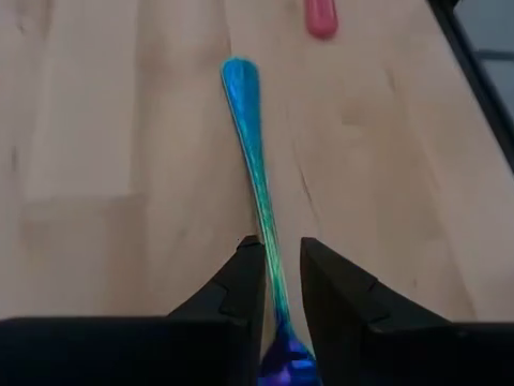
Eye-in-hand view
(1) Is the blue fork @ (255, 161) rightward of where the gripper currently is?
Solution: No
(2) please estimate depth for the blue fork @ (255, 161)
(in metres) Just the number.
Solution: 0.160
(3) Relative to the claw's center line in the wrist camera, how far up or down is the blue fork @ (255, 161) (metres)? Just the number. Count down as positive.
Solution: -0.016
